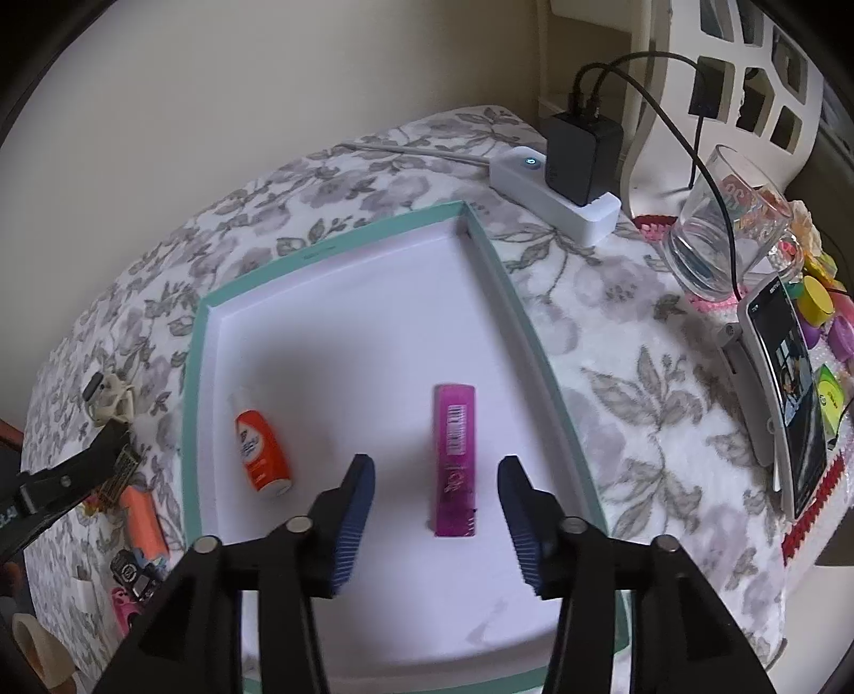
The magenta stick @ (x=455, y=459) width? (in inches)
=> 0.8 in
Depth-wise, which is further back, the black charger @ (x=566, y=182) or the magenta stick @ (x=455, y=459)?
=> the black charger
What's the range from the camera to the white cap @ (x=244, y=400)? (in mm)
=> 191 mm
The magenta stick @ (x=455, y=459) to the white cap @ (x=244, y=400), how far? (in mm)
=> 141 mm
